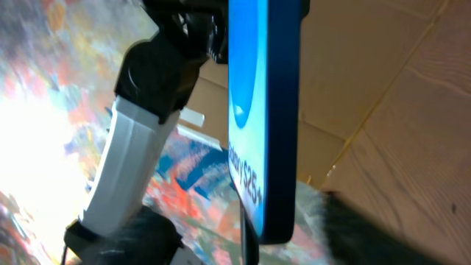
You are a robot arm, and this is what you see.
Prompt: To get the phone straight ahead of the gripper, up or down in its camera view? Answer in a sentence.
Response: Go up to aim at the phone.

Prompt: What side-to-side motion aligns the claw with the phone? Tell me briefly.
Response: Roughly 0.8 centimeters right for the phone.

Prompt: How much distance separates the camera from the phone? Answer in a sentence.
Response: It's 5.3 centimeters away.

